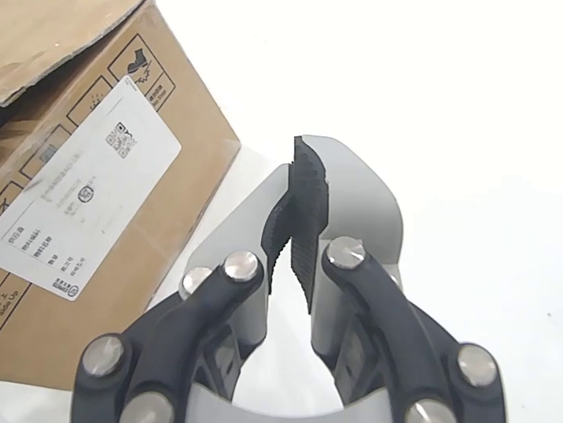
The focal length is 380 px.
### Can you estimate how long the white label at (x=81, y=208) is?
125 mm

